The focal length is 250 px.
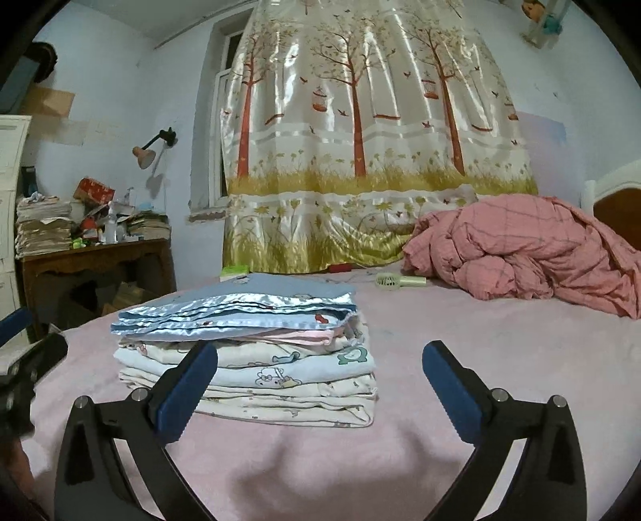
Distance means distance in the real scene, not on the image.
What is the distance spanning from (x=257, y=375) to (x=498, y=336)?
1.299 feet

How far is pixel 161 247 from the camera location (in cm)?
116.2

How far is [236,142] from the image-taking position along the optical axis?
37.38 inches

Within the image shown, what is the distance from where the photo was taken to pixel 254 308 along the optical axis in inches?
9.91

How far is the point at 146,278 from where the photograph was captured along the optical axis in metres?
1.214

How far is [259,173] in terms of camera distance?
0.940 meters

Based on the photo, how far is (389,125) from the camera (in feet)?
2.856

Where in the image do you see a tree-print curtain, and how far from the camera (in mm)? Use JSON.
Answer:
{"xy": [361, 160], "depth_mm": 942}

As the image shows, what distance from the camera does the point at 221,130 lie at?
1057 millimetres

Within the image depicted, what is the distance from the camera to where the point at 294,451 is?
0.573ft

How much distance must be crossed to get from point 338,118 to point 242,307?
3.309 ft

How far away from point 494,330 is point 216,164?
1524mm

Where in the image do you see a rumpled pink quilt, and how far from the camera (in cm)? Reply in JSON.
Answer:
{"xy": [521, 257], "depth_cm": 52.7}

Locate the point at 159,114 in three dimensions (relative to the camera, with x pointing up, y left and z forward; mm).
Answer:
(1062, 1099, 1156)

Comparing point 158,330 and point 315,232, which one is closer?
point 158,330

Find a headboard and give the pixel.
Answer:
[617, 213]

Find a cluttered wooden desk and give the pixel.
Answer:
[92, 257]

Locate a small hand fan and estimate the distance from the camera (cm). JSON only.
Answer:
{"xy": [401, 281], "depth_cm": 75.0}

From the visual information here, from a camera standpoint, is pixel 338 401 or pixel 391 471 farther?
pixel 338 401

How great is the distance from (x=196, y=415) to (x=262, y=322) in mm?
136

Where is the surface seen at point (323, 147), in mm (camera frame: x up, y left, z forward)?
(515, -11, 948)

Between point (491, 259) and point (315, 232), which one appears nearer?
point (491, 259)
